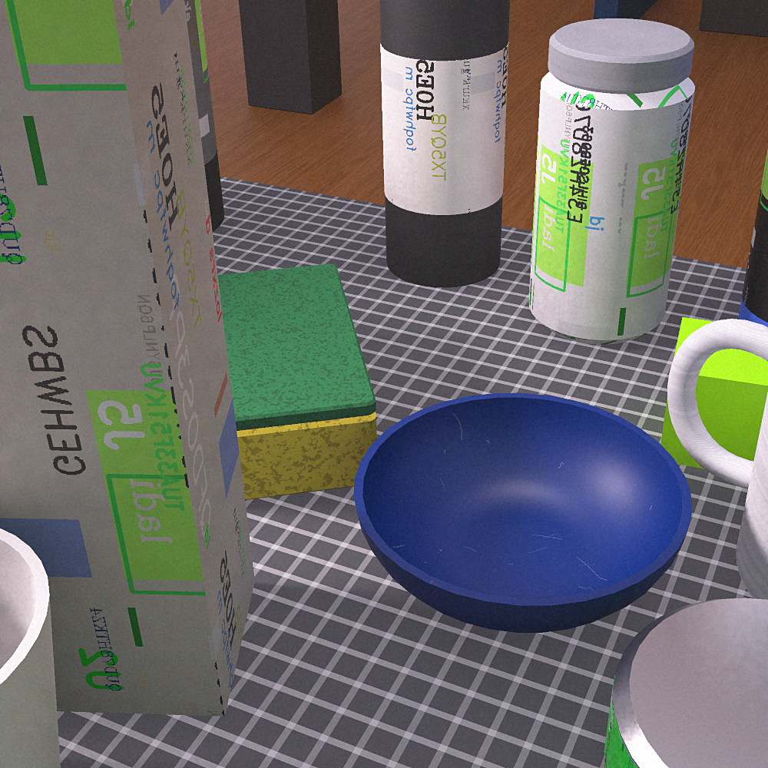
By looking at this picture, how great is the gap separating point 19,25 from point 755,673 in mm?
241

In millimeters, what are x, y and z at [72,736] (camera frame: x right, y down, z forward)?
(-93, 105, 327)

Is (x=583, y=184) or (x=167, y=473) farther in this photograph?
(x=583, y=184)

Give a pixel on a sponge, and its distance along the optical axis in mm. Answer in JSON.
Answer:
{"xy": [296, 380], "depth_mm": 414}

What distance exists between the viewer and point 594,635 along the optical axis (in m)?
0.355

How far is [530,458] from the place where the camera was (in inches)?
16.24

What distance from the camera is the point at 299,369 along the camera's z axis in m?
0.421

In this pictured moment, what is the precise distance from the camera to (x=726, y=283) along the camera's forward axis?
55.1cm

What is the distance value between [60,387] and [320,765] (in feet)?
0.440

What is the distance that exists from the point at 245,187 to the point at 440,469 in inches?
12.51

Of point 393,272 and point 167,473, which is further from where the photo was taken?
point 393,272

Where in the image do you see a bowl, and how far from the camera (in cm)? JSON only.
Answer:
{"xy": [521, 510], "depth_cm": 40.2}

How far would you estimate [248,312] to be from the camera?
459 millimetres

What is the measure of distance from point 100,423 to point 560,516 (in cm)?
18.8

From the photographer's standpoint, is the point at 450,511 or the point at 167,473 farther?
the point at 450,511

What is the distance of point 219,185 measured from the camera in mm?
616

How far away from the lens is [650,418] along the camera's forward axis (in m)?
0.455

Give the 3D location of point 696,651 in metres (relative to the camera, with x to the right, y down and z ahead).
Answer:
(0.086, 0.074, 0.303)

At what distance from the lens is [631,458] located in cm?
39.2
